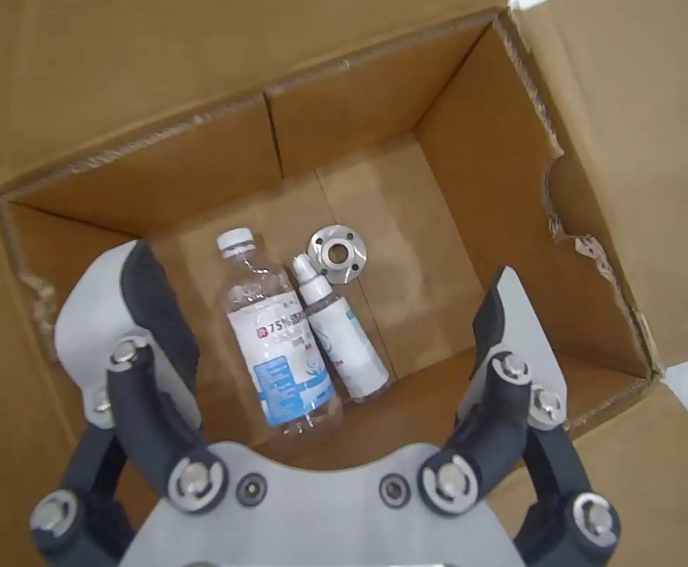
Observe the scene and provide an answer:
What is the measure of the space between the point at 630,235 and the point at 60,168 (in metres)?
0.310

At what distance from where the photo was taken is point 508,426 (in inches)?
2.82

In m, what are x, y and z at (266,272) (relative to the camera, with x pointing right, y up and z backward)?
(-0.064, 0.009, -0.278)

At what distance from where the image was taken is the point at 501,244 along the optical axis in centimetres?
28.0

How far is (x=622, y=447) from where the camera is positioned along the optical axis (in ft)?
0.589

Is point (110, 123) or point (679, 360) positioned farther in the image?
point (679, 360)

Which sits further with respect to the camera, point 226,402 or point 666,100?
point 226,402

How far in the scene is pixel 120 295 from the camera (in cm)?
7.8

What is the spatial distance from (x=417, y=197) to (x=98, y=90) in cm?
27.1

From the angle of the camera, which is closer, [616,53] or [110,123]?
[110,123]

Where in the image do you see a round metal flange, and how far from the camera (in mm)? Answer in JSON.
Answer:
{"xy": [336, 251], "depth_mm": 311}

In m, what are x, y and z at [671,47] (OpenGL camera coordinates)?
(0.175, 0.124, -0.158)

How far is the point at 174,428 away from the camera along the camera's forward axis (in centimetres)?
6.9

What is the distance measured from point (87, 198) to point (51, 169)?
33 mm

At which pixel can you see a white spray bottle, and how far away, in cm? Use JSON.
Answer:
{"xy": [343, 337], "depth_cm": 29.1}

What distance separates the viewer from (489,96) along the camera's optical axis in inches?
8.47

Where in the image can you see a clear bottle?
(281,348)

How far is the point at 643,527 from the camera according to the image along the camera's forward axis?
0.161 m

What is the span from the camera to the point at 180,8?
0.118 meters

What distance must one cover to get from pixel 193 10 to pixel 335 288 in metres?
0.241
